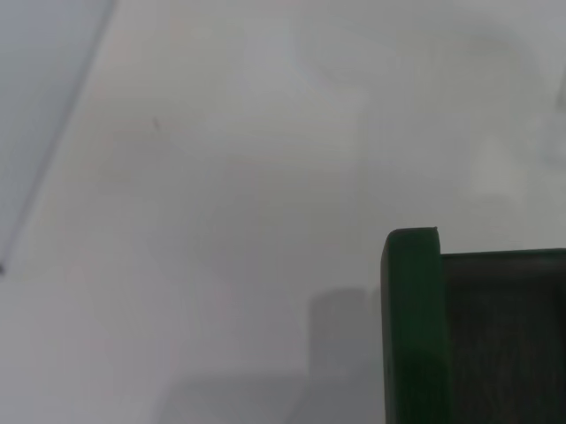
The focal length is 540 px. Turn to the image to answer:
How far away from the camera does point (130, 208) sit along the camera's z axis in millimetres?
350

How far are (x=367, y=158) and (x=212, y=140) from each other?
10.0cm

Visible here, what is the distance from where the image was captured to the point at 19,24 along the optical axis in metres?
0.315

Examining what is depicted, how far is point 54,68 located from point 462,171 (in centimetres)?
26.3

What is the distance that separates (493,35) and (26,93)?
285 mm

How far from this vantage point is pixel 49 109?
1.178ft

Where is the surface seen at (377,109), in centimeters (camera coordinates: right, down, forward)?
(6.0, -6.4, 32.6)

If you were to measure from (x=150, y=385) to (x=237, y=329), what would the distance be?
2.43 inches

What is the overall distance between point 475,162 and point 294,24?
0.146 m

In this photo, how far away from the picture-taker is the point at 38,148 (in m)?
0.361

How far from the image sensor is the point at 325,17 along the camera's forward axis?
1.144ft

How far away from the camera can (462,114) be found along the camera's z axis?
0.313 metres

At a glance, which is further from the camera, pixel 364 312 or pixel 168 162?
pixel 168 162

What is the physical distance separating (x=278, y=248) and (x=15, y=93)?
7.33 inches

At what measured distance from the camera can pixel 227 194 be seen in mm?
337

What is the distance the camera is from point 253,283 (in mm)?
319

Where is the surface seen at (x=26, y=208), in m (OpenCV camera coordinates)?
(-0.168, -0.005, 0.365)

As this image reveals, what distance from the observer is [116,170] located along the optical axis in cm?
35.9

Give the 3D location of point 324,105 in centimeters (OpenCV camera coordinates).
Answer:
(2.9, -6.8, 33.5)
